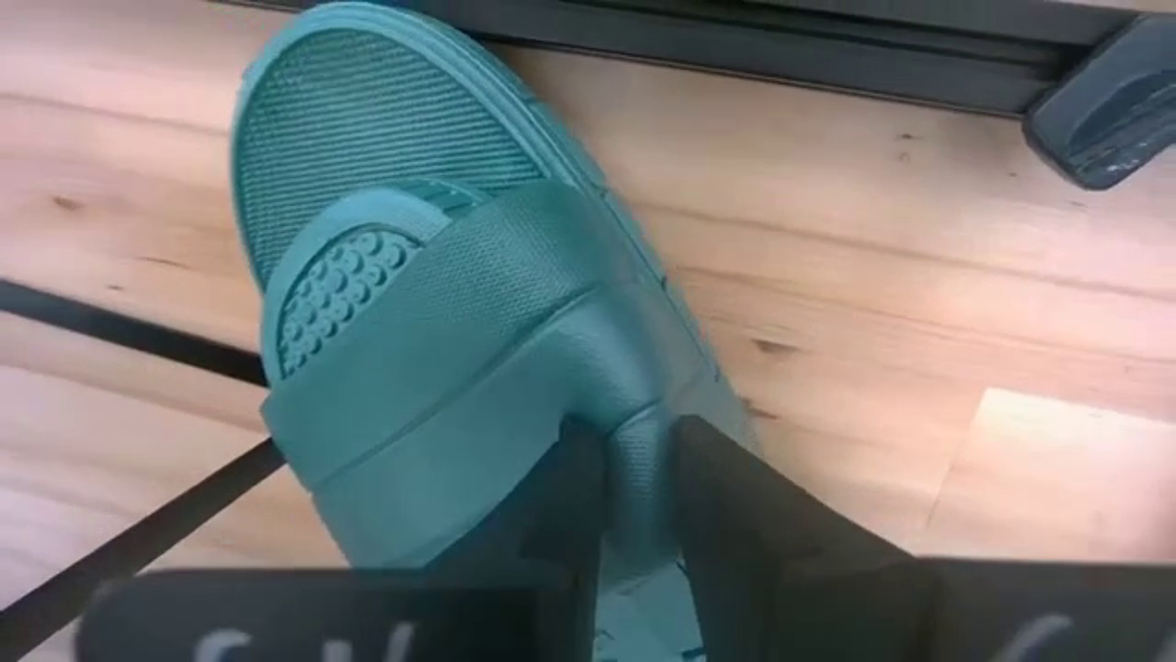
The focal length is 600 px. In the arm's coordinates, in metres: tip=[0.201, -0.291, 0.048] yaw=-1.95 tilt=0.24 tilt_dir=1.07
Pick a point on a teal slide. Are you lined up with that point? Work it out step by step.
Teal slide: at (474, 315)
Spot straight below the gripper: (644, 436)
Error right in the picture ≈ -0.032 m
Error up in the picture ≈ 0.021 m
Picture right, in the arm's axes = (cos(yaw), sin(yaw)) = (cos(-1.95), sin(-1.95)) = (-0.370, -0.929)
Picture up, in the arm's axes = (-sin(yaw), cos(yaw)) = (0.929, -0.370)
Move = error right × picture right + error up × picture up = -0.032 × (-0.370, -0.929) + 0.021 × (0.929, -0.370) = (0.031, 0.022) m
Target = tip + move = (0.201, -0.291) + (0.031, 0.022) = (0.232, -0.269) m
Length of the move = √(0.031² + 0.022²) = 0.038 m
Lined up (within 0.02 m)? 0.038 ≥ 0.02, so no
